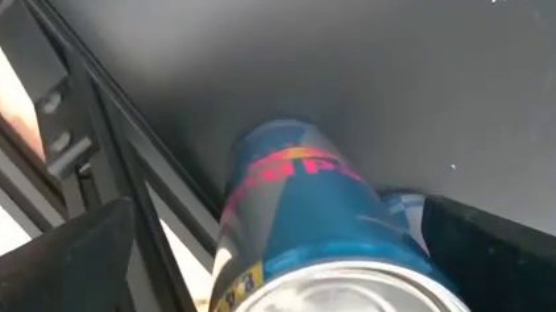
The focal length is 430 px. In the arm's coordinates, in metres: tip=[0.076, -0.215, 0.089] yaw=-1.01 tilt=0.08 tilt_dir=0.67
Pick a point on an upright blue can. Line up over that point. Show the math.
Upright blue can: pixel (319, 257)
Going straight down, the gripper lands at: (276, 217)
Error right in the picture ≈ 0.005 m
Error up in the picture ≈ 0.008 m, ignoring height (the point only appears below the landing spot because of the viewpoint)
Picture right, in the arm's axes = (cos(yaw), sin(yaw)) = (cos(-1.01), sin(-1.01)) = (0.532, -0.847)
Picture up, in the arm's axes = (-sin(yaw), cos(yaw)) = (0.847, 0.532)
Move = error right · picture right + error up · picture up = 0.005 · (0.532, -0.847) + 0.008 · (0.847, 0.532) = (0.009, 0.000) m
Goal = tip + move = (0.076, -0.215) + (0.009, 0.000) = (0.085, -0.215) m
Length of the move = √(0.009² + 0.000²) = 0.009 m
Already lined up (within 0.02 m)? 0.009 < 0.02, so yes
